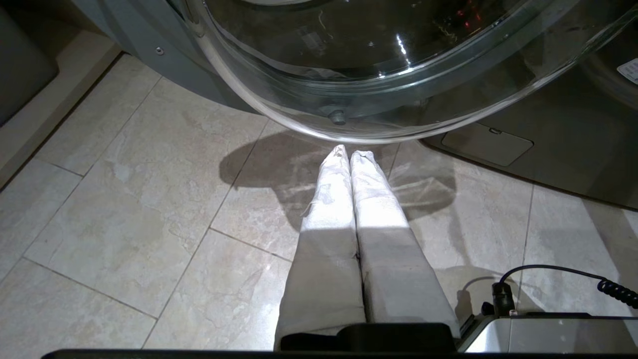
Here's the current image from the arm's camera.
Let me know the depth of the surface at (261, 180).
[A] 156.2 cm
[B] 39.0 cm
[C] 78.1 cm
-> C
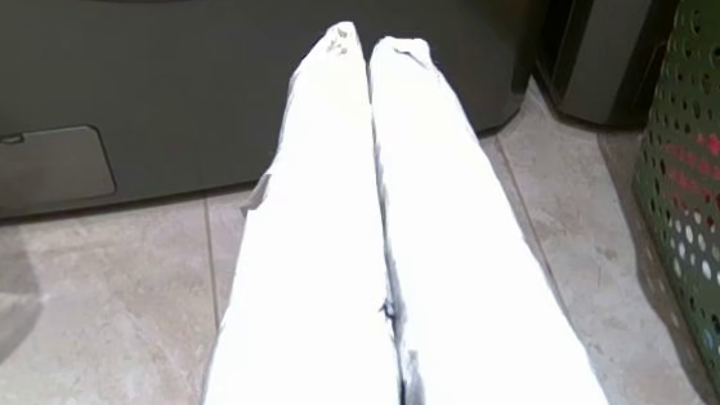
Let me know the depth of the surface at (188, 210).
[A] 48.1 cm
[B] 26.0 cm
[C] 88.7 cm
[D] 14.1 cm
-> C
